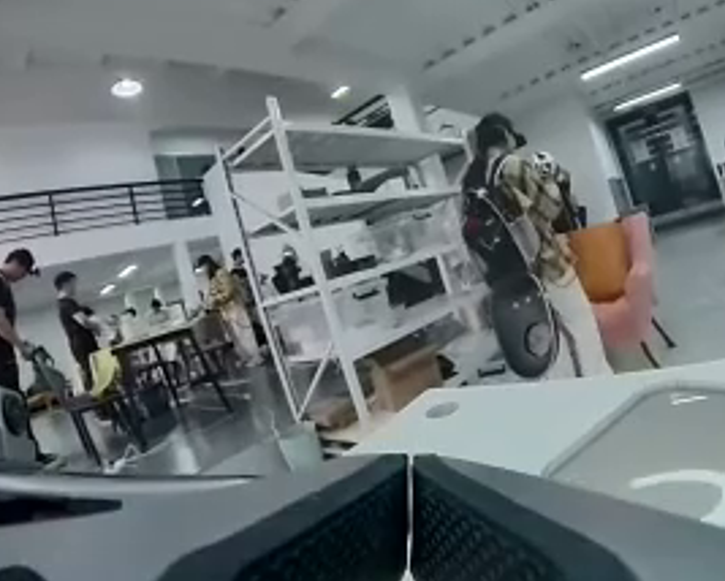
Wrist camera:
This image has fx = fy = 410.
range to pixel x=218, y=433: 2.7 meters
camera depth of pixel x=636, y=36: 3.8 meters
more distant: pixel x=367, y=210 or pixel x=560, y=20: Pixel x=560, y=20
pixel x=346, y=357 z distance from camera: 2.0 meters
